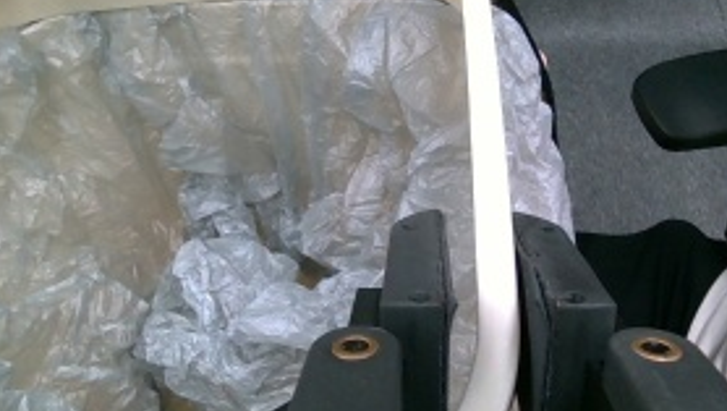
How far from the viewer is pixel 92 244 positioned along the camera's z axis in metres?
0.22

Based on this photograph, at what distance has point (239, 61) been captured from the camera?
0.21 meters

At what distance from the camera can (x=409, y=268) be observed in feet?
0.29

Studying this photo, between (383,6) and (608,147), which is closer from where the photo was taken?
(383,6)

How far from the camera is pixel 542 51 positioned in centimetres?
135.9

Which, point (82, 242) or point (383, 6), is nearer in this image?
point (383, 6)

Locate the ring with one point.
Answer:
[487, 181]

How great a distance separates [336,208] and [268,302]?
0.05 metres

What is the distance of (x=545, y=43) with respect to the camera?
137.2 centimetres

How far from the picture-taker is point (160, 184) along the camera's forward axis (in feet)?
0.76

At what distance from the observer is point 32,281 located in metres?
0.20

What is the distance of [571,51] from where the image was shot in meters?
1.34

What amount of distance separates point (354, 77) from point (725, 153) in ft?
3.98

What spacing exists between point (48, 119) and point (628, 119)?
4.050ft

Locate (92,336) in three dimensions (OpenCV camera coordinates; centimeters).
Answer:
(-9.0, 4.4, 19.9)

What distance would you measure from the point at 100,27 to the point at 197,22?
33mm

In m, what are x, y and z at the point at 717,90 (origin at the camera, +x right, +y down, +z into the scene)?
(0.278, -0.091, 0.420)

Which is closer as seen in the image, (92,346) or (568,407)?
(568,407)
